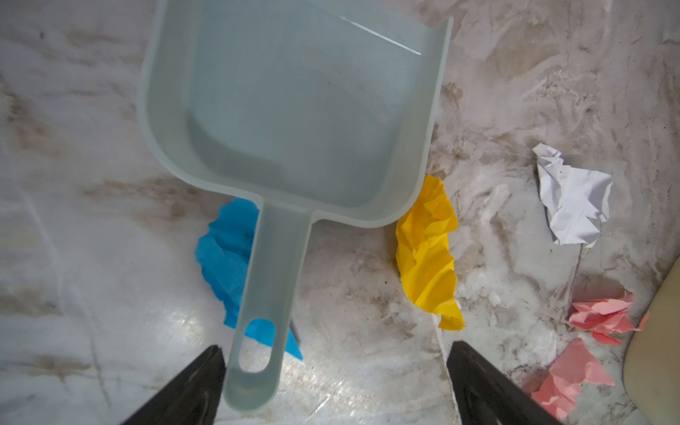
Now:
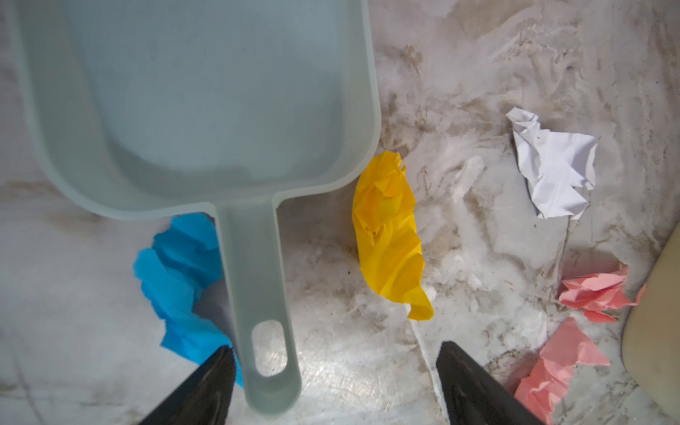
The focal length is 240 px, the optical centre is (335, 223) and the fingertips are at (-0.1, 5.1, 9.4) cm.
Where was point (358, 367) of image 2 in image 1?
[387, 370]
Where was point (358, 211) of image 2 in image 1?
[406, 229]
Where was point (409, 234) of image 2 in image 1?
[443, 252]
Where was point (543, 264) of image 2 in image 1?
[556, 286]
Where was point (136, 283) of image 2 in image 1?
[197, 268]
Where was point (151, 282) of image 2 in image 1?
[211, 265]
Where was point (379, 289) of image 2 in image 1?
[415, 299]
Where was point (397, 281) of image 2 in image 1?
[431, 294]
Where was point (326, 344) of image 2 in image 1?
[360, 346]
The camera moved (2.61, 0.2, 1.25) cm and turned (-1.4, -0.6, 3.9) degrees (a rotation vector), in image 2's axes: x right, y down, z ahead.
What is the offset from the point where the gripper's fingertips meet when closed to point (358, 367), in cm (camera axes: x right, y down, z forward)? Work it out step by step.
Match in image 1: (387, 370)
Lens distortion: small
Without the rotation = (387, 370) rotated by (1.4, 0.6, -3.9) degrees = (398, 359)
Shift in x = 398 - 358 = 40 px
Pixels from centre = 398 - 335 = 63 px
Depth = (focal length * move right - pixels from centre * move ahead) / shift = (240 * 2.61 - 63 * 1.25) / 40 = (626.4 - 78.75) / 40 = 547.65 / 40 = 13.7 cm
Right of the camera: about 1.3 cm
Down from the camera: about 7.7 cm
Offset = (right, down, depth) - fingertips = (1.3, 7.7, 13.7) - (-0.1, 5.1, 9.4) = (1.4, 2.6, 4.3) cm
Would closing now pinch that exact spot? no
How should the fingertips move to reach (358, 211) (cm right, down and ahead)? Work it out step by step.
Match in image 1: (406, 229)
Lens distortion: small
Without the rotation = (406, 229) rotated by (1.4, 0.6, -3.9) degrees = (409, 218)
Shift in x = 409 - 358 = 51 px
Pixels from centre = 409 - 335 = 74 px
Depth = (focal length * move right - pixels from centre * move ahead) / shift = (240 * 2.61 - 74 * 1.25) / 51 = (626.4 - 92.5) / 51 = 533.9 / 51 = 10.5 cm
Right of the camera = (x - centre x) * depth / focal length = (358 - 335) * 10.5 / 240 = 1.0 cm
Down from the camera = (y - centre y) * depth / focal length = (211 - 223) * 10.5 / 240 = -0.5 cm
Offset = (right, down, depth) - fingertips = (1.0, -0.5, 10.5) - (-0.1, 5.1, 9.4) = (1.1, -5.6, 1.1) cm
Would closing now pinch that exact spot? no
